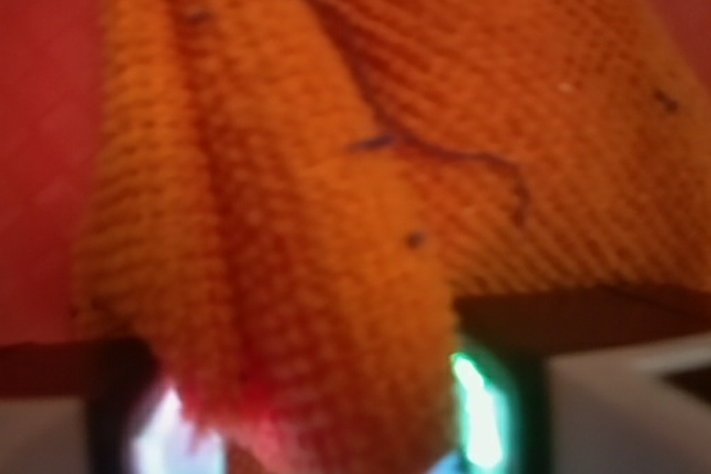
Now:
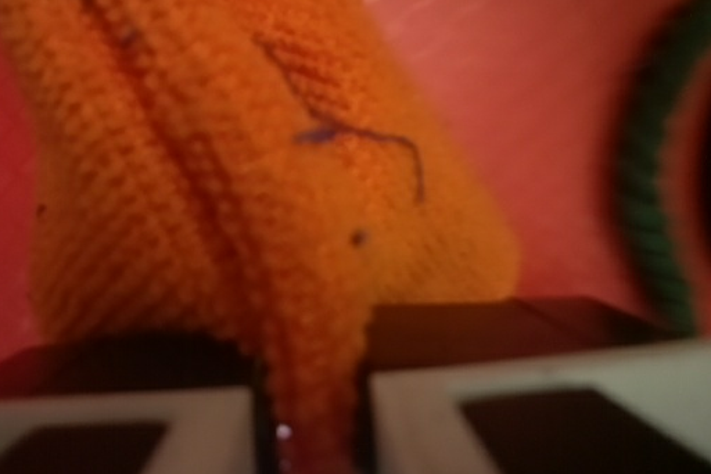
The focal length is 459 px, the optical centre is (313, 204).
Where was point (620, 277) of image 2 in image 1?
out of view
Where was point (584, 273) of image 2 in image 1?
out of view
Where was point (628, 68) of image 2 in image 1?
out of view
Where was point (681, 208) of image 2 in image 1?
out of view
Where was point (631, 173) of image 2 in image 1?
out of view
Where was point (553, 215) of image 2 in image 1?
out of view
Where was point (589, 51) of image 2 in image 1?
out of view
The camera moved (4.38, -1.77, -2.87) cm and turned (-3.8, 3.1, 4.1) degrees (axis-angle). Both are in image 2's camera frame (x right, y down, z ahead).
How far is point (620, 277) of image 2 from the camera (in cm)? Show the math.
Same point in image 1: out of view, so can't triangulate
Estimated depth ≈ 12.1 cm
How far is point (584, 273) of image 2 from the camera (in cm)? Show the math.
Same point in image 1: out of view, so can't triangulate
Estimated depth ≈ 12.0 cm
